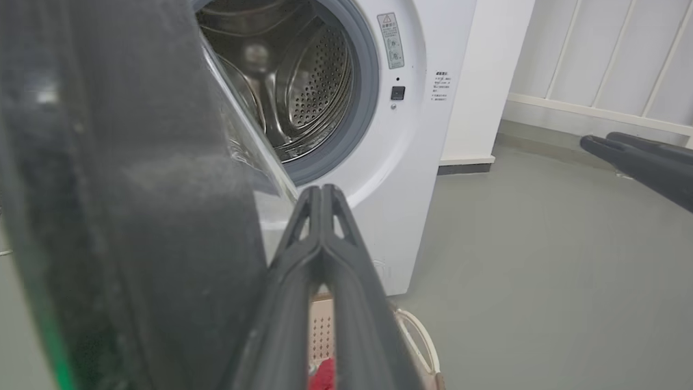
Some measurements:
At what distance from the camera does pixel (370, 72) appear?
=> 51.6 centimetres
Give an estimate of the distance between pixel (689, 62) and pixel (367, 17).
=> 181.2 centimetres
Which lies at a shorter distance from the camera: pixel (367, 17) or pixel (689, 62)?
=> Pixel (367, 17)
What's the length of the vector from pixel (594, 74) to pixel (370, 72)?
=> 166.9 centimetres
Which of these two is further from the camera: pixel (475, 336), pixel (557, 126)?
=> Pixel (557, 126)
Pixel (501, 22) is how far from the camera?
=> 113.3 centimetres
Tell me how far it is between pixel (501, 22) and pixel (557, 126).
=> 95.9 centimetres
